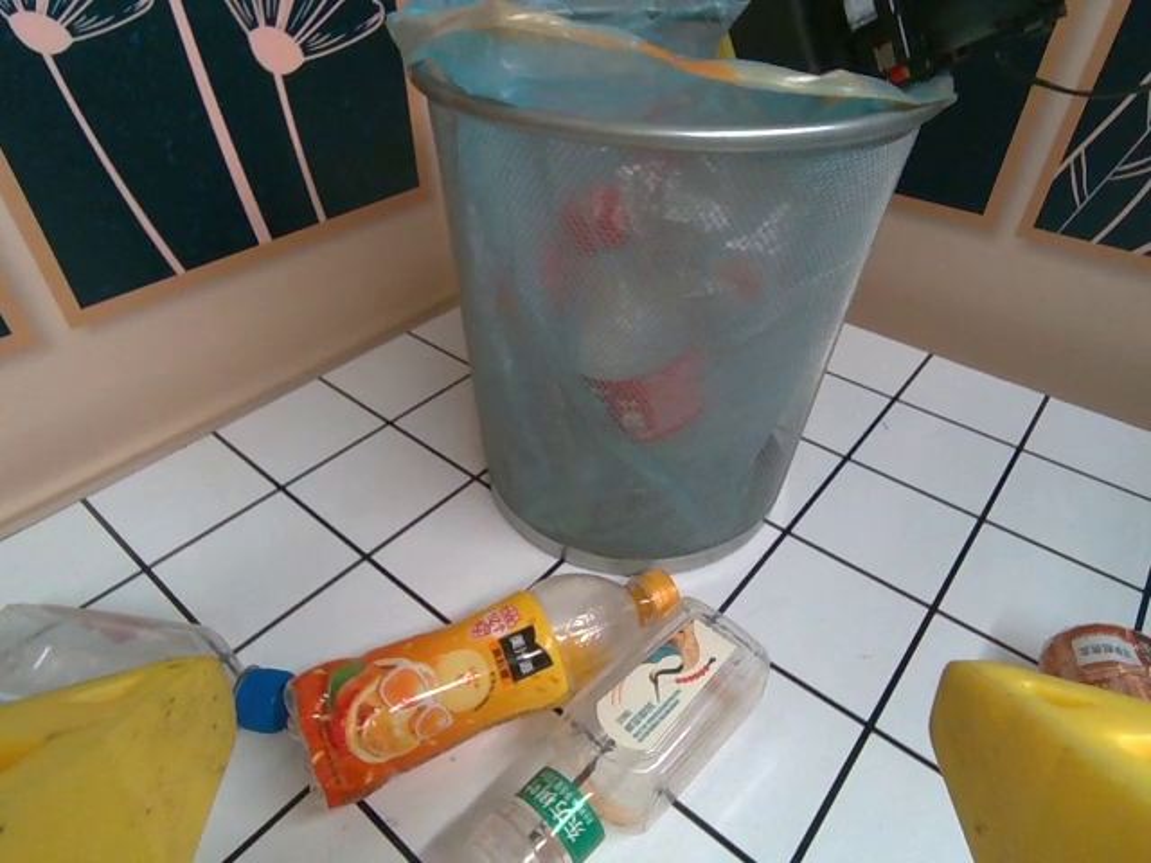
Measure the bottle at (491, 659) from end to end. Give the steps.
Physical size ≈ 20.2 cm
Edges: (306, 748), (670, 575)
Size in pixels = sqrt((670 - 306)^2 + (748 - 575)^2) = 403 px
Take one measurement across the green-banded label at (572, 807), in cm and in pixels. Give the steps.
Physical size ≈ 2.0 cm
Edges: (549, 826), (587, 795)
Size in pixels = sqrt((587 - 549)^2 + (826 - 795)^2) = 49 px
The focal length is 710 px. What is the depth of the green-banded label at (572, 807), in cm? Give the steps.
Depth = focal length * physical size / size in pixels = 710 * 2.0 / 49 = 29.0 cm
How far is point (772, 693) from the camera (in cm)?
39.3
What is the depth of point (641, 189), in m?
0.276
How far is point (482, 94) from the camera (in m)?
0.279
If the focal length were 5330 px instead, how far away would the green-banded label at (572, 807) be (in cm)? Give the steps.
Depth = focal length * physical size / size in pixels = 5330 * 2.0 / 49 = 217.6 cm
